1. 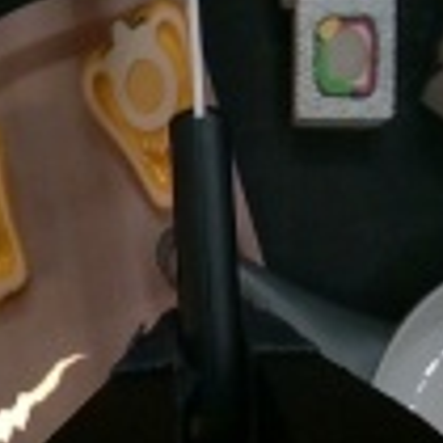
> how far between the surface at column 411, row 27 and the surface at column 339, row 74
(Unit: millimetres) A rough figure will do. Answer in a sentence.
It's about 43 millimeters.
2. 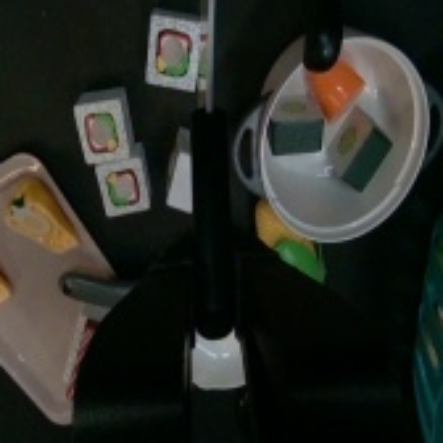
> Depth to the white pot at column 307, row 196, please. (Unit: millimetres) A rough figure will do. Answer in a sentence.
It's roughly 334 millimeters from the lens.
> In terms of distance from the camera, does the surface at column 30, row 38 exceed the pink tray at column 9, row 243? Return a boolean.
False
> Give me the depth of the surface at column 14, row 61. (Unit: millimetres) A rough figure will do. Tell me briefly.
Roughly 297 millimeters.
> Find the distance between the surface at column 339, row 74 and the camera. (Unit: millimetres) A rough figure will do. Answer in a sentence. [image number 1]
The depth is 260 millimeters.
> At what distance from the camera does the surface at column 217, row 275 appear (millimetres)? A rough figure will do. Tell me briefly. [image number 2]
Approximately 117 millimeters.
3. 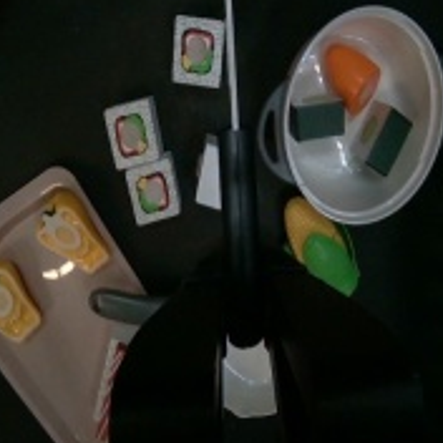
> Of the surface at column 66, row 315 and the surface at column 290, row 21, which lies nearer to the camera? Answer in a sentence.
The surface at column 290, row 21 is closest.
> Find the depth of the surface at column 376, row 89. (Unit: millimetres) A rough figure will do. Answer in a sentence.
It's 321 millimeters away.
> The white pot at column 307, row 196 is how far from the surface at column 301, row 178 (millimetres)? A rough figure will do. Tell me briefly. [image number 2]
Estimated: 13 millimeters.
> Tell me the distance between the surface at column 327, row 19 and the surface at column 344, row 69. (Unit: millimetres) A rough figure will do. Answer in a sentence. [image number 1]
It comes to 16 millimeters.
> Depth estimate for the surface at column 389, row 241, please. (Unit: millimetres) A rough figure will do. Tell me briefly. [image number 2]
Roughly 394 millimeters from the viewpoint.
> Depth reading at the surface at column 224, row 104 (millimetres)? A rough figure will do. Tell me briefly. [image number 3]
Somewhere near 326 millimeters.
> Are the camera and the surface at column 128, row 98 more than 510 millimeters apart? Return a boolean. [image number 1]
False
